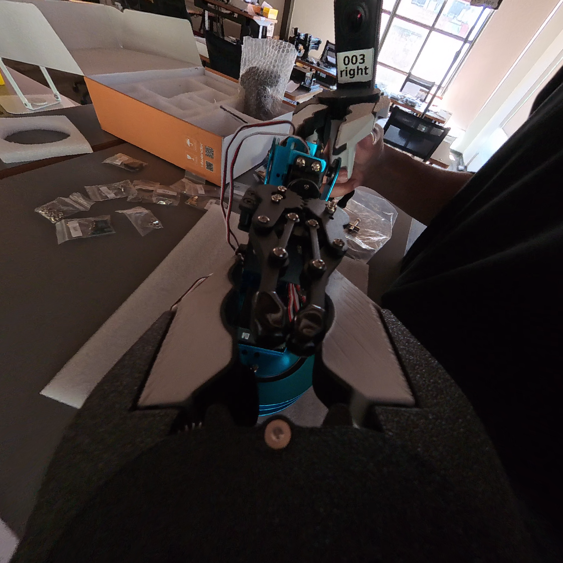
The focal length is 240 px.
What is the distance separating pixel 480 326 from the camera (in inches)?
8.69

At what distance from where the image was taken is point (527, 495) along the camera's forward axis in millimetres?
166

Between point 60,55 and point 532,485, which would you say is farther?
point 60,55

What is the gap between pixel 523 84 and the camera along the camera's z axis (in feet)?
12.383

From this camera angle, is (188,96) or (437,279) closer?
(437,279)

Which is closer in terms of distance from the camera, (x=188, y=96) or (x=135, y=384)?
(x=135, y=384)

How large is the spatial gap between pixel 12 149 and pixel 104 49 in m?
0.507

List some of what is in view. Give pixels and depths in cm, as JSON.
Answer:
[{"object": "open orange box", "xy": [159, 122], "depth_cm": 40.7}, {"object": "white foam sheet", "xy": [183, 274], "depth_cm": 30.5}]

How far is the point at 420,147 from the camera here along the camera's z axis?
189.6cm

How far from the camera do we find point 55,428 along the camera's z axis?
0.623 feet

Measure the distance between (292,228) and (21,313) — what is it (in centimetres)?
29.6

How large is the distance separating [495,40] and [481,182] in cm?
620.8

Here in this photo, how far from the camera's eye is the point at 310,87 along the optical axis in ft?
8.071

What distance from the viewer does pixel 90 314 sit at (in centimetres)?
25.0

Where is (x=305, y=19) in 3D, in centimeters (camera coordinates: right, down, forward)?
(45.9, -496.3, 448.0)

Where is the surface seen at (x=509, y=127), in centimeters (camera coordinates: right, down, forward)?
(360.3, -242.6, 373.3)

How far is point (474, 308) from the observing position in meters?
0.229

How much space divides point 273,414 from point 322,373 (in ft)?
0.608
